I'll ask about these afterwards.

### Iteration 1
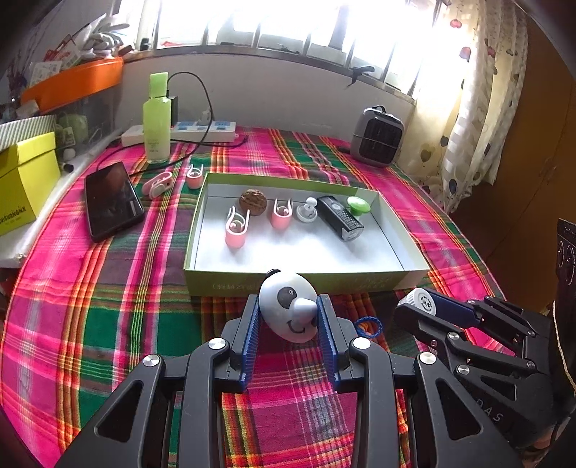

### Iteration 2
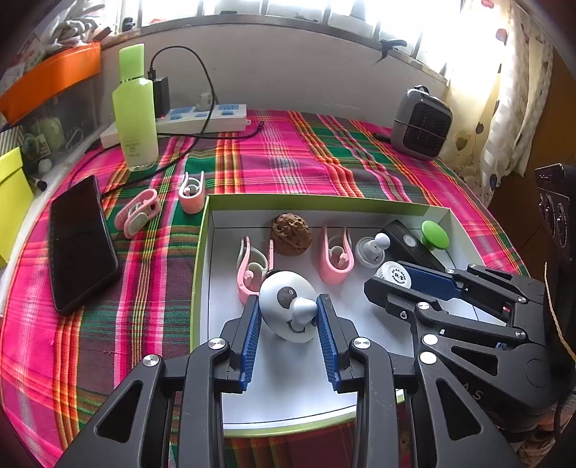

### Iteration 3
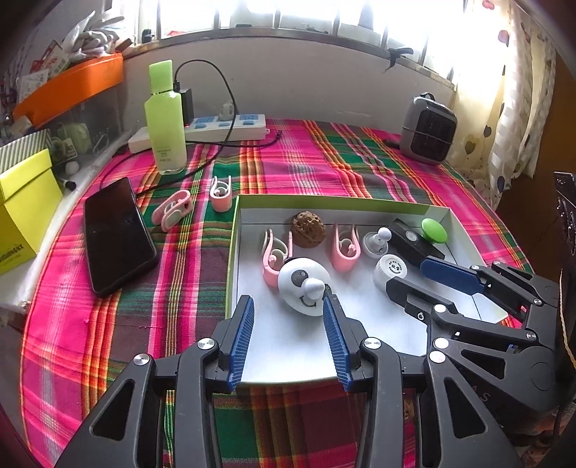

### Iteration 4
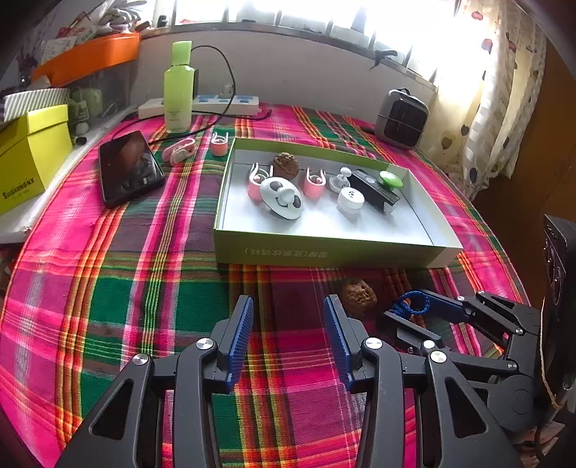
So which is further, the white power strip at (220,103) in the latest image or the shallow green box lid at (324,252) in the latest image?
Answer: Checking the white power strip at (220,103) in the latest image against the shallow green box lid at (324,252) in the latest image, the farther from the camera turns out to be the white power strip.
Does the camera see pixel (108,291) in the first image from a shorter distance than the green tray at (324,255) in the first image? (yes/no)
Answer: Yes.
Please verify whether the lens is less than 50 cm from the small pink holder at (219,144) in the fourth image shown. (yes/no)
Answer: Yes.
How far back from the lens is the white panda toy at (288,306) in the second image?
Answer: Seen from the camera, the white panda toy at (288,306) in the second image lies at a depth of 11.0 cm.
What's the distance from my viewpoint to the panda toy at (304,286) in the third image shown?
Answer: Measured from the camera, the panda toy at (304,286) in the third image shown is 14.3 cm away.
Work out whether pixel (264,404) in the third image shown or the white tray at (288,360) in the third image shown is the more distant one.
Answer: Between pixel (264,404) in the third image shown and the white tray at (288,360) in the third image shown, the greater distance from the camera belongs to the white tray at (288,360) in the third image shown.
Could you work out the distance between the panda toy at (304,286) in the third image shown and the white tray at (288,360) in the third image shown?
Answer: A string stretched from the panda toy at (304,286) in the third image shown to the white tray at (288,360) in the third image shown would measure 5.1 cm.
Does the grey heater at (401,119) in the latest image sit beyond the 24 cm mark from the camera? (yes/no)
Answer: Yes.
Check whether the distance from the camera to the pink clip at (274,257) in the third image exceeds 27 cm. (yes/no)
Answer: No.
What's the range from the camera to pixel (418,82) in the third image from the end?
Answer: The distance between the lens and pixel (418,82) in the third image from the end is 42.4 cm.
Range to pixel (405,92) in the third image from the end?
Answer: The estimated depth of pixel (405,92) in the third image from the end from the camera is 28.3 cm.
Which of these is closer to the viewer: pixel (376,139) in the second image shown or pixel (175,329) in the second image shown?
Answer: Measured from the camera, the closer of pixel (376,139) in the second image shown and pixel (175,329) in the second image shown is pixel (175,329) in the second image shown.
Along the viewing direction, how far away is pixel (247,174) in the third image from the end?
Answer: The distance between the lens and pixel (247,174) in the third image from the end is 22.6 cm.
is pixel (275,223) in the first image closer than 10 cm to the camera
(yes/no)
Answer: No.
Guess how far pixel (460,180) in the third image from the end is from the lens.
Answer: Along the camera's viewing axis, pixel (460,180) in the third image from the end is 35.8 cm out.
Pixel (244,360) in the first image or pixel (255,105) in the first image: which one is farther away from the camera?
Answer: Of pixel (244,360) in the first image and pixel (255,105) in the first image, the more remote from the camera is pixel (255,105) in the first image.
